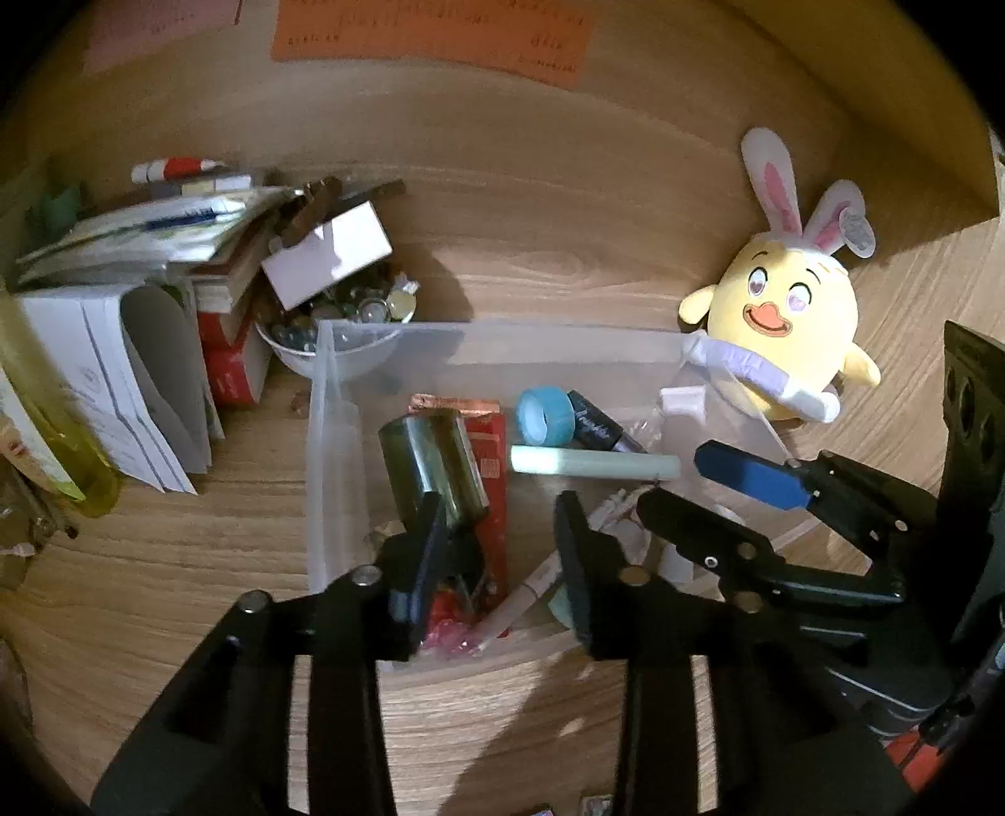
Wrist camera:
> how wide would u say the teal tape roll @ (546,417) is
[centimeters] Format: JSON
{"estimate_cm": 3.6}
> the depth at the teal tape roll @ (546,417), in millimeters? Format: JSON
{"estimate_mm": 223}
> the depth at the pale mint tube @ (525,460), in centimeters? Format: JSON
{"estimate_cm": 21.7}
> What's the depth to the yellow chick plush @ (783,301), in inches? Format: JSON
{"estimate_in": 10.0}
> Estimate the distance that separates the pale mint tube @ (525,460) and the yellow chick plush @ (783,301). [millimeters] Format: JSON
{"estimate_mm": 258}
